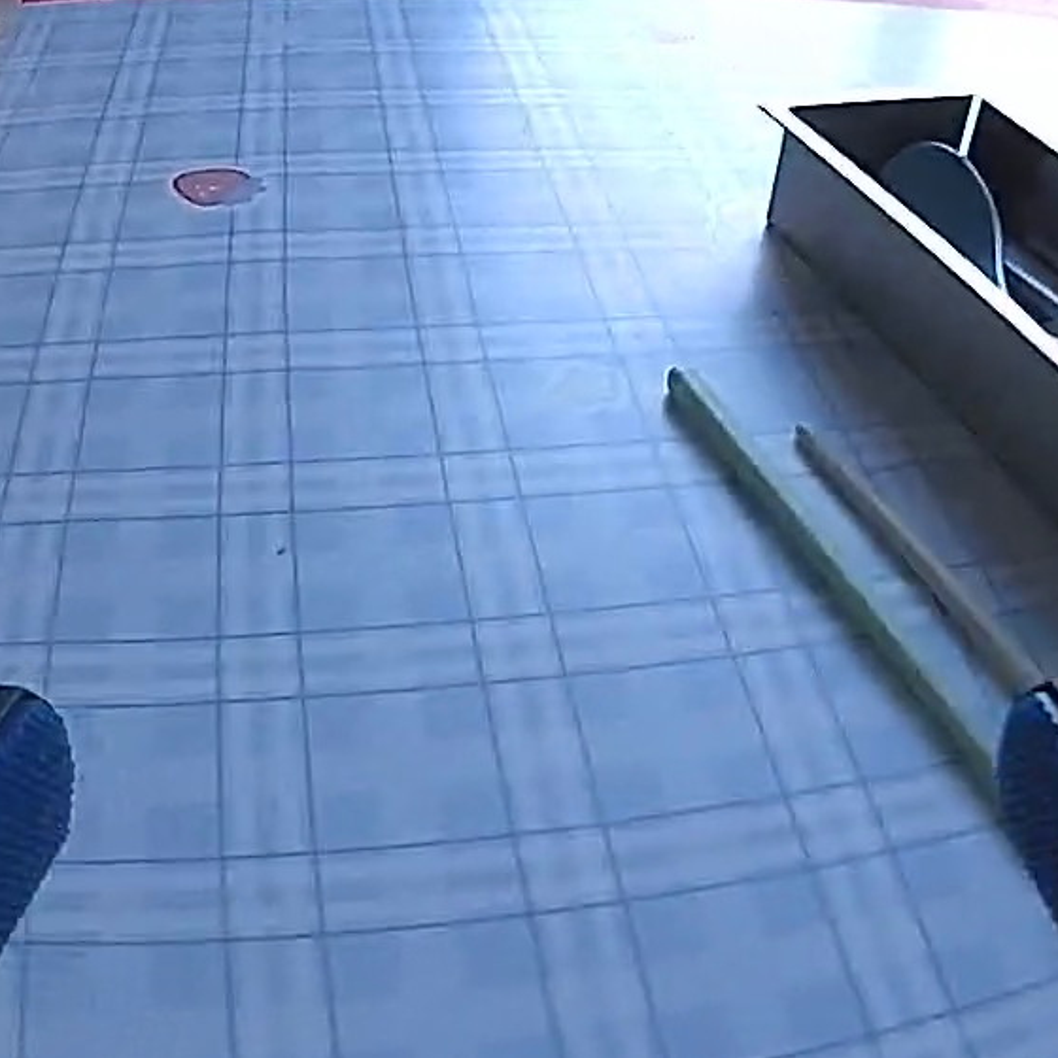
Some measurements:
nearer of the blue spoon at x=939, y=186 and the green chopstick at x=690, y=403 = green chopstick
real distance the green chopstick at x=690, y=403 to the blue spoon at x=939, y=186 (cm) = 12.8
